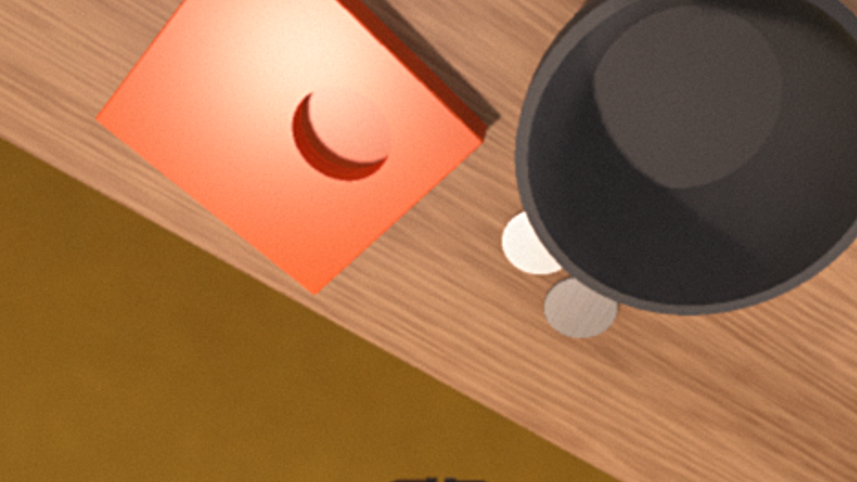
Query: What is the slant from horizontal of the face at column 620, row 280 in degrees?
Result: 87
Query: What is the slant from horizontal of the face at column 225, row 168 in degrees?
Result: 0
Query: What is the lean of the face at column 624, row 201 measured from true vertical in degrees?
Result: 38
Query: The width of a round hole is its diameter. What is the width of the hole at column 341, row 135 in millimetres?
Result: 29
